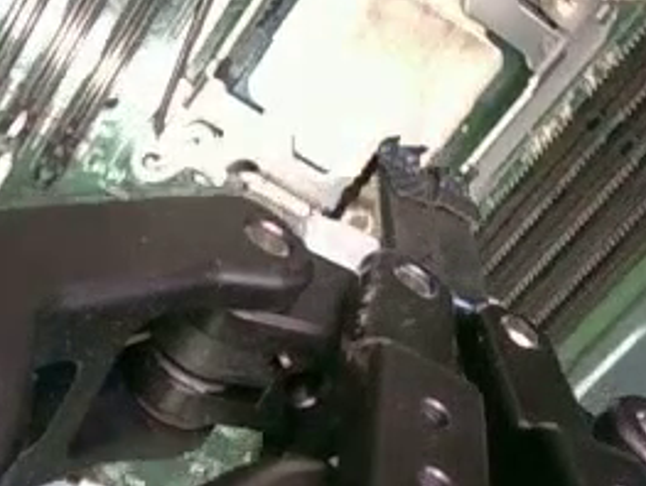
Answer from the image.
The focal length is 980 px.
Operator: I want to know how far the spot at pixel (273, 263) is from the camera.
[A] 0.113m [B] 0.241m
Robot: A
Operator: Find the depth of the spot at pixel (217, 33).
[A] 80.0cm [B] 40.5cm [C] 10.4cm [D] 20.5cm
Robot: D
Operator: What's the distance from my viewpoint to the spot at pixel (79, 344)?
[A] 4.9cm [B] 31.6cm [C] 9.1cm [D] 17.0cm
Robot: C
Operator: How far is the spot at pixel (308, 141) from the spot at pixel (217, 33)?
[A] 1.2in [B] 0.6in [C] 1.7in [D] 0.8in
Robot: A
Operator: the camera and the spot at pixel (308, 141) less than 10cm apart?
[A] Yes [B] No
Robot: B
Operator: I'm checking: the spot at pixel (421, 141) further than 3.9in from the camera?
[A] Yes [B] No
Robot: A
